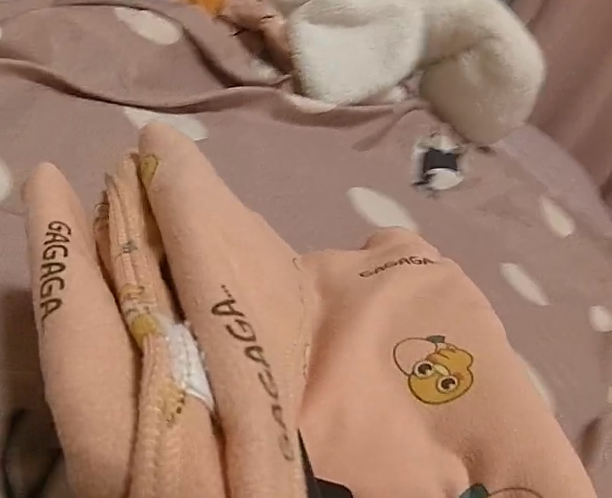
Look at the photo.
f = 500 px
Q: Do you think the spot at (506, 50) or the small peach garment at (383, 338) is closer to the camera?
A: the small peach garment at (383, 338)
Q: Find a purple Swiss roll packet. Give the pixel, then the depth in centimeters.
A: purple Swiss roll packet not visible
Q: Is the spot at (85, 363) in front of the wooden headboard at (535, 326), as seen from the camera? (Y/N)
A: no wooden headboard in this image
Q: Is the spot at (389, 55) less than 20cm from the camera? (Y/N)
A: N
